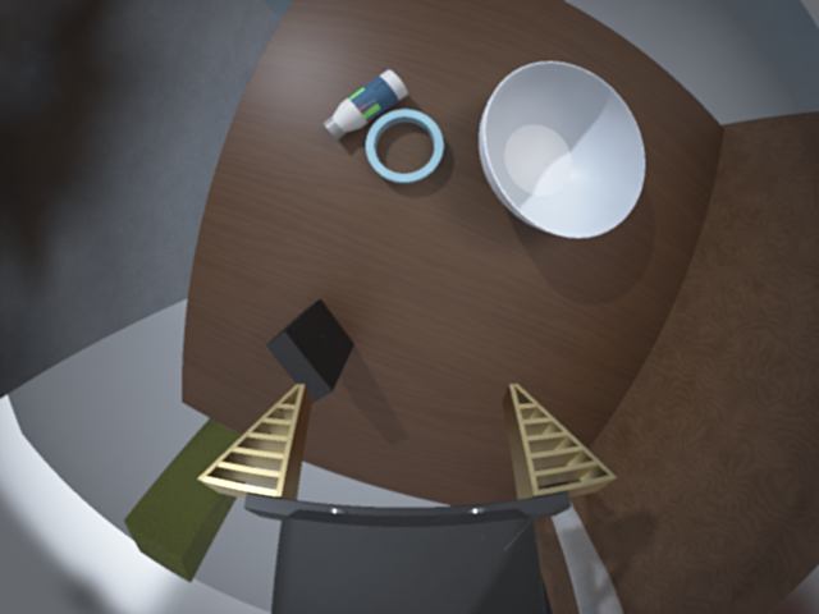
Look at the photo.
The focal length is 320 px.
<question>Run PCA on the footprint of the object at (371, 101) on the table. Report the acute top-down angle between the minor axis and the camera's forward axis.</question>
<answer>About 37 deg.</answer>
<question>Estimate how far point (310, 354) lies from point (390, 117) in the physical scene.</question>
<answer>About 30.1 cm.</answer>
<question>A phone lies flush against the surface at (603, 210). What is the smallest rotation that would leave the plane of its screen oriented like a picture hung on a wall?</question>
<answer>About 16 deg.</answer>
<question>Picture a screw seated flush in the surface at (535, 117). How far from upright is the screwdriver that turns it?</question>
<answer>About 40 deg.</answer>
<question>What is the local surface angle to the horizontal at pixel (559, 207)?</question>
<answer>About 46 deg.</answer>
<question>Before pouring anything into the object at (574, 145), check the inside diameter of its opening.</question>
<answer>About 19.8 cm.</answer>
